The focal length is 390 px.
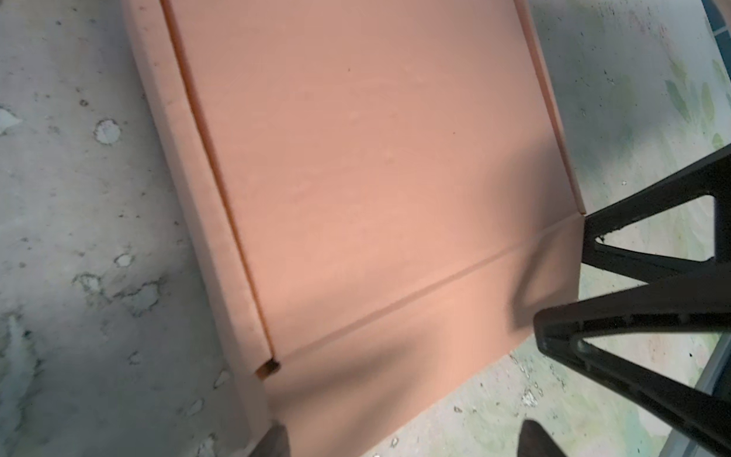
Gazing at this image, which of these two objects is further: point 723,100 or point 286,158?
point 723,100

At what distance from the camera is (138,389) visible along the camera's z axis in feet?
0.39

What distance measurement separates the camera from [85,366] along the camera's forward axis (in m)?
0.12

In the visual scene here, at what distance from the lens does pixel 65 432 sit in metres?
0.11

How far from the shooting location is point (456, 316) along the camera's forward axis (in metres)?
0.13

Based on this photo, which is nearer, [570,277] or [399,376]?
[399,376]

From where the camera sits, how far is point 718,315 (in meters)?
0.09

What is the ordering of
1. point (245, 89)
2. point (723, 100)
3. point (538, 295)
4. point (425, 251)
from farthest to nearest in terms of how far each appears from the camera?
point (723, 100) > point (538, 295) > point (425, 251) > point (245, 89)

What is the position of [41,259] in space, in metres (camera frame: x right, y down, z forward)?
(-0.086, 0.007, 0.115)

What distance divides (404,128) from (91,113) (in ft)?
0.31

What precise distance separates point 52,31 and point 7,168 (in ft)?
0.13

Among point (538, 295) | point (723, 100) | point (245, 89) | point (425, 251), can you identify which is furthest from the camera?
point (723, 100)

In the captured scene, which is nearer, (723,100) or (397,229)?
(397,229)

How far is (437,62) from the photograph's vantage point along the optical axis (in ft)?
0.47

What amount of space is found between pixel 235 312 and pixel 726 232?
18.4 centimetres

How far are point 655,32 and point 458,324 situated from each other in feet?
1.34

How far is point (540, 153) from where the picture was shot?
16.3 cm

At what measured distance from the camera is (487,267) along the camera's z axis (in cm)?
13.8

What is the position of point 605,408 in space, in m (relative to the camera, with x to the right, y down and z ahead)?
(0.141, 0.098, 0.219)

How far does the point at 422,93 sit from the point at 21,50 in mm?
119

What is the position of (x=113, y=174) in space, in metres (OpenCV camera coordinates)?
(-0.075, -0.016, 0.126)

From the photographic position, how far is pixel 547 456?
77mm

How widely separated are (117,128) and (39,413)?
75mm
